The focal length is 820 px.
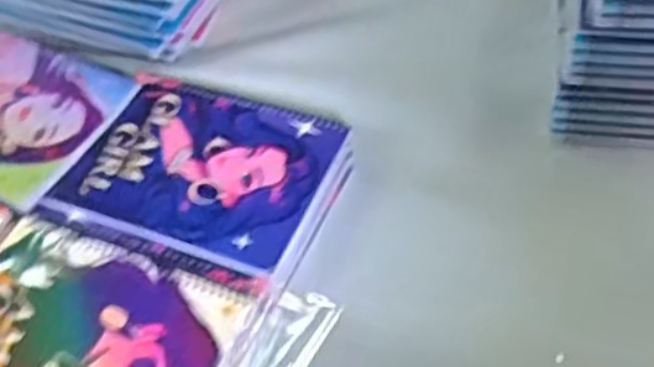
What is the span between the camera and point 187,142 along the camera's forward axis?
64.1 centimetres

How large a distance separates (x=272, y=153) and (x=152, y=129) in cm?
10.4

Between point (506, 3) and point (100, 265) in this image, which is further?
point (506, 3)

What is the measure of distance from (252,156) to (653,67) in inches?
11.60

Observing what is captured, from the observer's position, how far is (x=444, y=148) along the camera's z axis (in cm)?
66.1

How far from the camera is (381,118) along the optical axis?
675 millimetres

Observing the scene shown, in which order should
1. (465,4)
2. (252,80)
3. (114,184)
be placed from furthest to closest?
(465,4) → (252,80) → (114,184)

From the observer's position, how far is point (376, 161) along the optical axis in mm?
651

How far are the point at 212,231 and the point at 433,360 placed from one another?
0.582 feet

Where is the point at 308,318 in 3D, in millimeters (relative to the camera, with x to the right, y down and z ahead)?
(-13, 91, 560)

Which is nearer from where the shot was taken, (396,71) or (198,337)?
(198,337)

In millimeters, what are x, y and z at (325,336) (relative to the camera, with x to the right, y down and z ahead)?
(-1, 104, 560)

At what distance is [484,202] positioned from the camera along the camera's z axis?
2.088 feet

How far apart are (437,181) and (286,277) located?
0.498 ft

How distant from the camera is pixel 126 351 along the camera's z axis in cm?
52.7

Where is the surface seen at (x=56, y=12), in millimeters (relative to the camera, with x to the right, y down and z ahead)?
(-244, -154, 731)

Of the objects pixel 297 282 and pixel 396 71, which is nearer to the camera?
pixel 297 282

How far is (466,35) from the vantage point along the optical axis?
0.738 metres

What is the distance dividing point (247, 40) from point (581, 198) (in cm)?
32.1

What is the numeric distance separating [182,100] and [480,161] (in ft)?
0.803

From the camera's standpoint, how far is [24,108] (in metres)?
0.667

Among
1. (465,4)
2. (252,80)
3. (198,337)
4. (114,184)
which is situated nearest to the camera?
(198,337)

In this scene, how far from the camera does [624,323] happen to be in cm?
57.1
